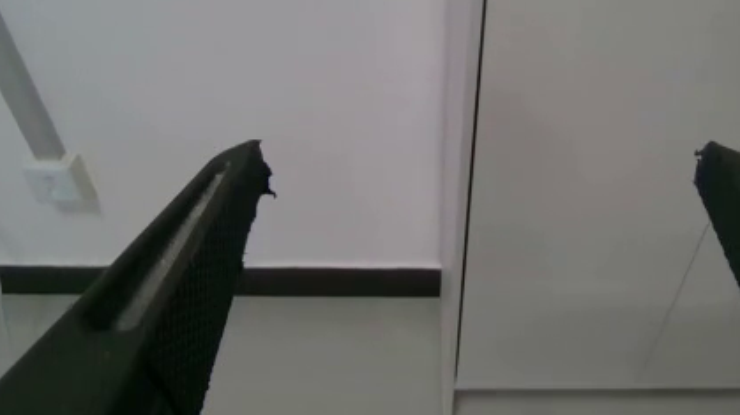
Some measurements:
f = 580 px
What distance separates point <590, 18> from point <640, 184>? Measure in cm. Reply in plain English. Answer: Close to 14.6 cm.
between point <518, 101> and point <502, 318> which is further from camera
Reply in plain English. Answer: Point <502, 318>.
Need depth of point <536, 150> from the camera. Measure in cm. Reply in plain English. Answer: Somewhere near 39.2 cm.
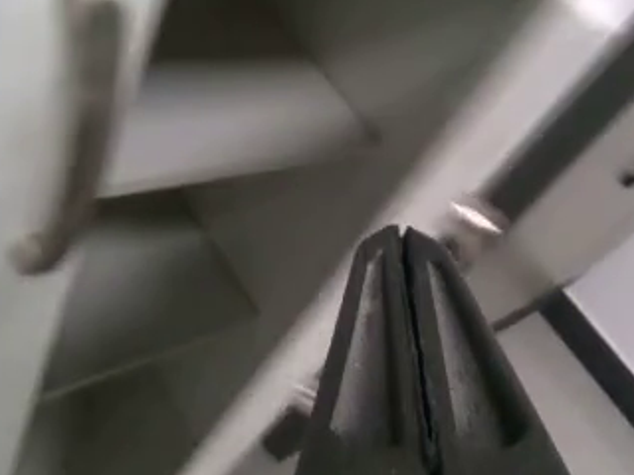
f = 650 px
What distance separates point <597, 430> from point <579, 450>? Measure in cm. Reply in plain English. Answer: Close to 8.3 cm.
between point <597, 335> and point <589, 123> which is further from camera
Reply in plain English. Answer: Point <597, 335>.
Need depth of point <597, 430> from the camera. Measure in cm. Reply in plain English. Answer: Somewhere near 105.0 cm.
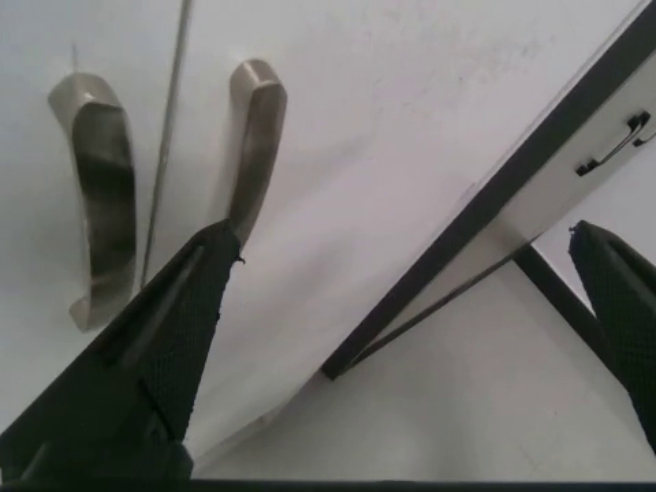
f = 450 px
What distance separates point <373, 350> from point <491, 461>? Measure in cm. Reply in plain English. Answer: Close to 29.8 cm.
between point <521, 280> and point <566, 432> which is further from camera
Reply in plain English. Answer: Point <521, 280>.
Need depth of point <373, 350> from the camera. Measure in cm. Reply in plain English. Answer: Somewhere near 83.9 cm.
